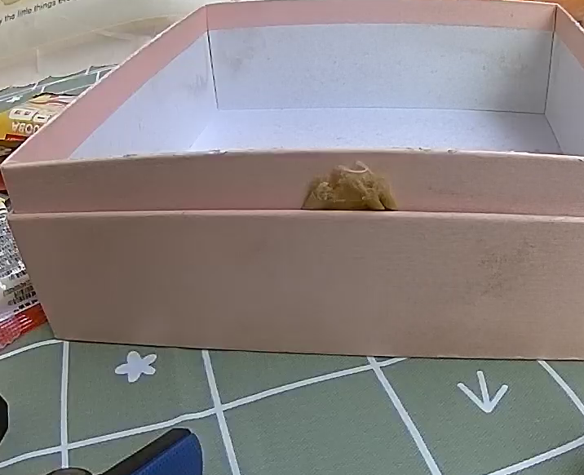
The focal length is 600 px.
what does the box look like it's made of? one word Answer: cardboard
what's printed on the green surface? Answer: white lines, a flower and an arrow
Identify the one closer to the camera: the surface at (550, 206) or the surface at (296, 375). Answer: Comparing the surface at (550, 206) and the surface at (296, 375), the smaller distance from the camera belongs to the surface at (550, 206).
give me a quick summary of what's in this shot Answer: An open, empty pink box with a pale interior sits on a green cloth with white lines, with some colourful packaging to its left and a dark blue object at the bottom edge.
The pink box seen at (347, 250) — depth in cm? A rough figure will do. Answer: Relative to the camera, the pink box seen at (347, 250) sits at a depth of 16 cm.
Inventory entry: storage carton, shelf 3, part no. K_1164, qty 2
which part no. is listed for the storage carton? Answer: The storage carton's part no. is K_1164.
